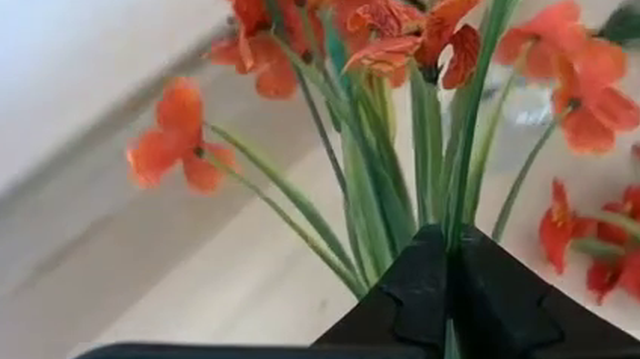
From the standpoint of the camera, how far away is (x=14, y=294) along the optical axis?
11.50 inches

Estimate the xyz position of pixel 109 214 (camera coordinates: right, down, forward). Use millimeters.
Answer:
(-124, 21, 311)

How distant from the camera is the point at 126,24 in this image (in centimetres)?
18.1

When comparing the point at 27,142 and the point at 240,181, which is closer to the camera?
the point at 27,142

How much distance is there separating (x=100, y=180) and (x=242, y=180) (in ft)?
0.279

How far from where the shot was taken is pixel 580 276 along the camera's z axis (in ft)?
0.980

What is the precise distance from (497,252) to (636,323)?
27.6 centimetres

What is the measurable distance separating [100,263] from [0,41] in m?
0.156

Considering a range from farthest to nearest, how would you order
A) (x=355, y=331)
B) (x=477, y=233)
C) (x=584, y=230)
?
(x=584, y=230), (x=477, y=233), (x=355, y=331)

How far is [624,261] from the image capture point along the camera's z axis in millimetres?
278

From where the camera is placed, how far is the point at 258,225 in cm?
31.0

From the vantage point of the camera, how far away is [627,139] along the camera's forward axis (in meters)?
0.339

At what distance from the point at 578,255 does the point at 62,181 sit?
329 mm

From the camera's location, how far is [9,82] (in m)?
0.171

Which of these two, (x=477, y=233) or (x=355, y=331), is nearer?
(x=355, y=331)

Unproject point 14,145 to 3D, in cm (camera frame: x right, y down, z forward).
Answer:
(-9.3, -1.1, 16.2)

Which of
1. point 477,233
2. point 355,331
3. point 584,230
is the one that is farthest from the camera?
point 584,230

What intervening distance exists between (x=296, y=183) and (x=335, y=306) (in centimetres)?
8.2

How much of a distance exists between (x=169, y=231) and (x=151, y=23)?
0.155 m

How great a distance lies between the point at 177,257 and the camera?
0.990ft

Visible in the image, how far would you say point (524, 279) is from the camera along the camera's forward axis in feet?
0.236

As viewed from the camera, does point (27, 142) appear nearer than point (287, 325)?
Yes

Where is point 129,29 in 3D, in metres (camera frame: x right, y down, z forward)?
(-0.067, -0.053, 0.180)
